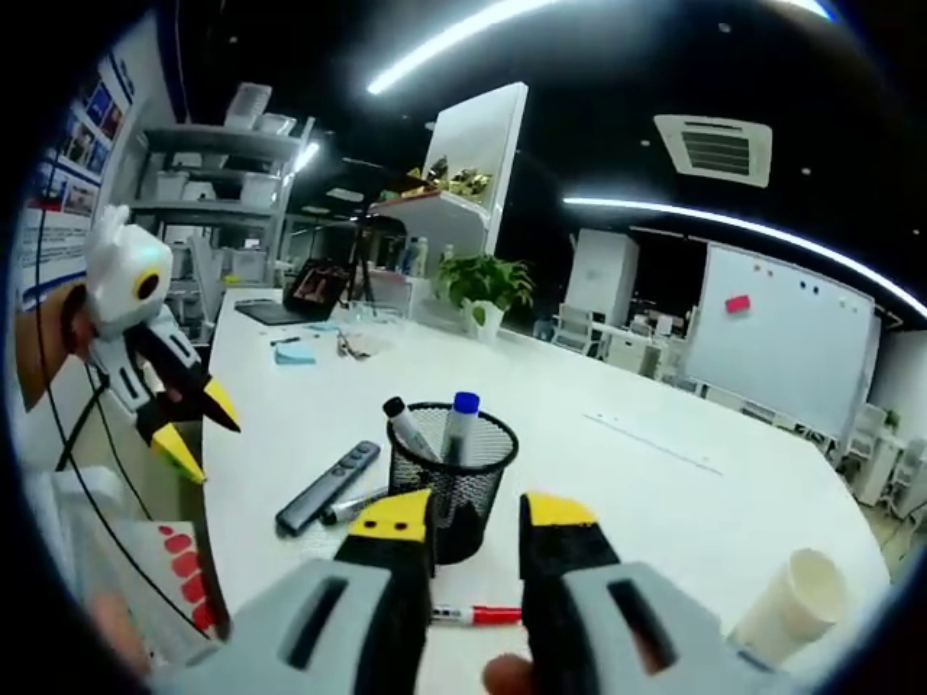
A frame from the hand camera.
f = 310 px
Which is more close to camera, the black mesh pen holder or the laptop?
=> The black mesh pen holder.
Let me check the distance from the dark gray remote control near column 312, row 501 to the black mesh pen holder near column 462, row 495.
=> 13.0 cm.
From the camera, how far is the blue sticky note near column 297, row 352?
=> 51.2 cm.
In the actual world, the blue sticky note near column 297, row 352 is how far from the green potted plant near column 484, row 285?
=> 64.8 cm.
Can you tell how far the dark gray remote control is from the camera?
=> 19.5 cm.
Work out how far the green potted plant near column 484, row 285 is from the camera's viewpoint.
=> 100.1 cm.
